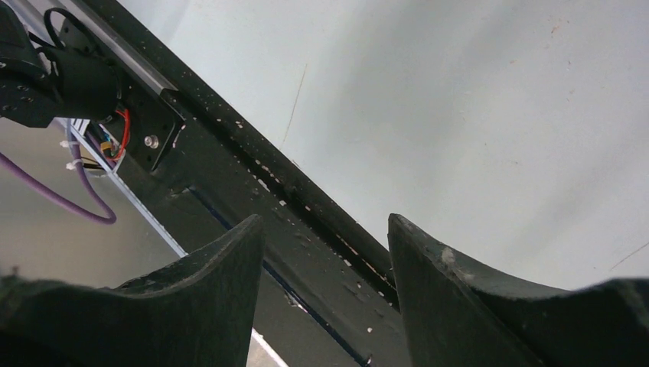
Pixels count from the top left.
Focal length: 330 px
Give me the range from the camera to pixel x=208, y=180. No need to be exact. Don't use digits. thirty-two centimetres
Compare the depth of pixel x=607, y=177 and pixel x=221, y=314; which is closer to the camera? pixel x=221, y=314
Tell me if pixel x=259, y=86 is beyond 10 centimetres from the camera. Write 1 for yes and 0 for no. 1
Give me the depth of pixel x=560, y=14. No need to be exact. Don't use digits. twenty centimetres
